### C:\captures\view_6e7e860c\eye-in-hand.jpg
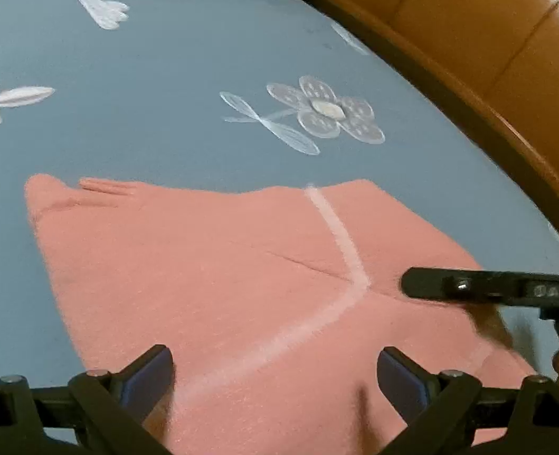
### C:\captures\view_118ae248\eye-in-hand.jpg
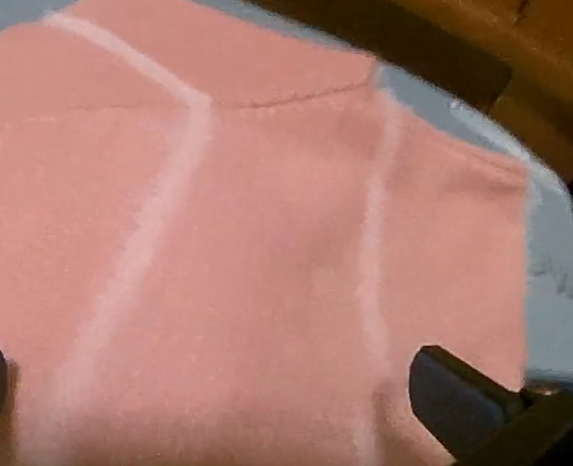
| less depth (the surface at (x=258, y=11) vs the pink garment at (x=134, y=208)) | The pink garment at (x=134, y=208) |
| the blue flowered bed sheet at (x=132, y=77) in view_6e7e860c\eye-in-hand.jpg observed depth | 15 inches |
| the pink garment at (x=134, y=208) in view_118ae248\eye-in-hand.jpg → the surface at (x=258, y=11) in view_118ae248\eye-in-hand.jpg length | 11 inches |
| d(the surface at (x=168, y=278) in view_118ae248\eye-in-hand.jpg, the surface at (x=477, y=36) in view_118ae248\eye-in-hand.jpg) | 13 inches |
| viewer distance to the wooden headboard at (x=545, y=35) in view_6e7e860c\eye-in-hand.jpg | 20 inches |
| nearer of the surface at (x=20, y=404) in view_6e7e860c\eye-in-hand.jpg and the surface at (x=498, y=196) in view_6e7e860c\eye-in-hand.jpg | The surface at (x=20, y=404) in view_6e7e860c\eye-in-hand.jpg |
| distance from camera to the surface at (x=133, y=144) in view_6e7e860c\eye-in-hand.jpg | 13 inches |
